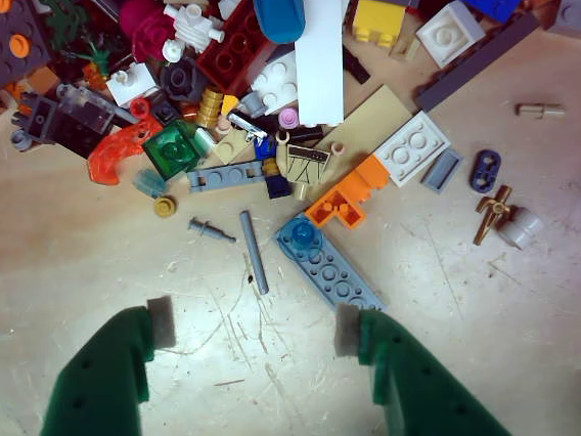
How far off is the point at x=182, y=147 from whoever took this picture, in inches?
5.2in
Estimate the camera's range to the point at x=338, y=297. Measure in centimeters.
14.2cm
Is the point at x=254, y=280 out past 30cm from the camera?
No
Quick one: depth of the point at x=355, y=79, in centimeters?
13.6cm
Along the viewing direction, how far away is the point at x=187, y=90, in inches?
5.0in
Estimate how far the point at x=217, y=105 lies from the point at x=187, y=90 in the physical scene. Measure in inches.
0.5in
